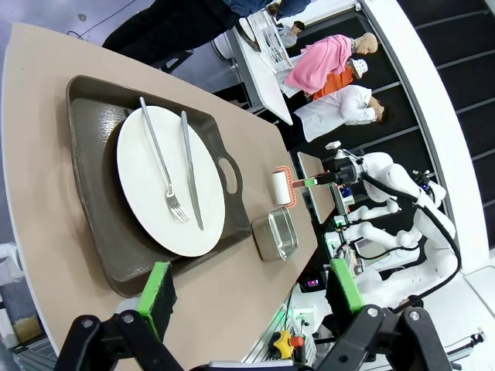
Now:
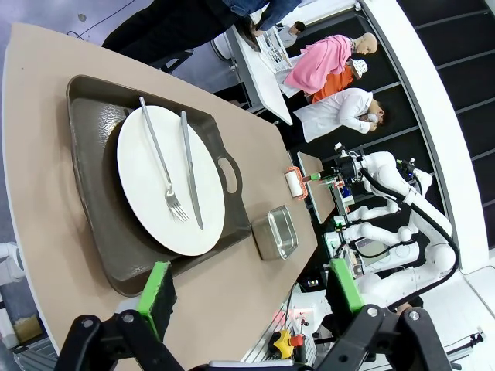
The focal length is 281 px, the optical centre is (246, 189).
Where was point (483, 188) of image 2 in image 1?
[484, 188]
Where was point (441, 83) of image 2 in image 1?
[441, 82]
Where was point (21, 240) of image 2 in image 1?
[20, 241]
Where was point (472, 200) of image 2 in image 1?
[472, 199]
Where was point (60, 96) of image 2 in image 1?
[60, 96]
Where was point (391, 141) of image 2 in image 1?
[391, 140]
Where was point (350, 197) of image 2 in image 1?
[350, 197]
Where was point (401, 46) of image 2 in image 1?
[401, 46]
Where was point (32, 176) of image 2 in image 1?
[31, 177]
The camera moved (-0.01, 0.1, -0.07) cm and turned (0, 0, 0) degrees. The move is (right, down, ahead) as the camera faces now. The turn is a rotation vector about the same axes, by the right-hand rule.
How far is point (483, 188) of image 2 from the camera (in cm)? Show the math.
Same point in image 1: (484, 188)
Lens distortion: too large to triangulate
Depth ≈ 346.6 cm
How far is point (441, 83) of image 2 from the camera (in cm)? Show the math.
Same point in image 1: (441, 82)
Lens distortion: too large to triangulate
Depth ≈ 371.8 cm
